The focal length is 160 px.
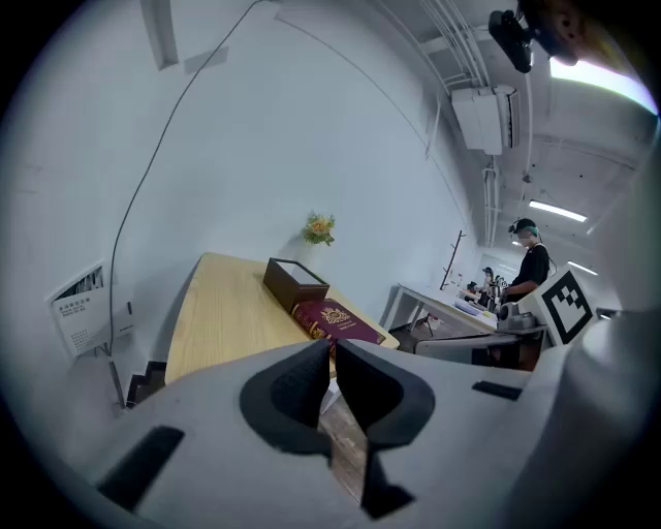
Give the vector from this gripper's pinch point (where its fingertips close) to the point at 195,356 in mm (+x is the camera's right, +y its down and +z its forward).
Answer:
(-218, 93, 72)

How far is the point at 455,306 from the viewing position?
1.053m

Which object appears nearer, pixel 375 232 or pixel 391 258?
pixel 375 232

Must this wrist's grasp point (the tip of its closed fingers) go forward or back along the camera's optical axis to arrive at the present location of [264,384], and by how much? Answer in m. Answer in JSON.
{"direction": "back", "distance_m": 0.059}

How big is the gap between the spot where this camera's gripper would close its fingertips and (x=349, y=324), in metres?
0.302

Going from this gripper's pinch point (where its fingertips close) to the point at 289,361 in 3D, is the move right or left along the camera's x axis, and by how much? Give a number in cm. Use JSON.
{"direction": "left", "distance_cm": 2.7}

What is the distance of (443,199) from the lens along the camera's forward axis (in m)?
1.501

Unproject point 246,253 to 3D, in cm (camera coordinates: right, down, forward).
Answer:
(-36.5, -5.2, 65.1)

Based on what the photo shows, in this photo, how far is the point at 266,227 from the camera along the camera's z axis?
2.186 ft

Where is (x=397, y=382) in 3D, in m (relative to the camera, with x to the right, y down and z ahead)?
(0.028, 0.048, 0.051)

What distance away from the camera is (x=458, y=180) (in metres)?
1.660

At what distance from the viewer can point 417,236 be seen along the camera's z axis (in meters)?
1.366

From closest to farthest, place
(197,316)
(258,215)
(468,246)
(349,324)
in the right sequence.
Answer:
(197,316), (349,324), (258,215), (468,246)

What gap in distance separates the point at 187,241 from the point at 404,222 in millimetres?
1407

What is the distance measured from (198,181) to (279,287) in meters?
0.520

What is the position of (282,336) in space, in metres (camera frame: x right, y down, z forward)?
(-0.100, 0.158, 0.321)

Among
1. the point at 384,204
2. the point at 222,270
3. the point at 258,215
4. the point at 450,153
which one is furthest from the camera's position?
the point at 450,153

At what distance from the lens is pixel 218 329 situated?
258mm

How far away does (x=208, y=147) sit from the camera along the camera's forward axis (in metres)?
0.422

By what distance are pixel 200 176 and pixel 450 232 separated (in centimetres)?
265.2

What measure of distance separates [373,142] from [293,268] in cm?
91.2

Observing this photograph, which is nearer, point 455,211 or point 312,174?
point 312,174

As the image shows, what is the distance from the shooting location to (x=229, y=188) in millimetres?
528

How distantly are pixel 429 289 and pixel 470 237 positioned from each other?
2339 millimetres

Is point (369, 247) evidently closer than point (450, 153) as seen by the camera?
Yes

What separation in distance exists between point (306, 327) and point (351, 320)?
13.0cm

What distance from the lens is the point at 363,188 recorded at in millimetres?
875
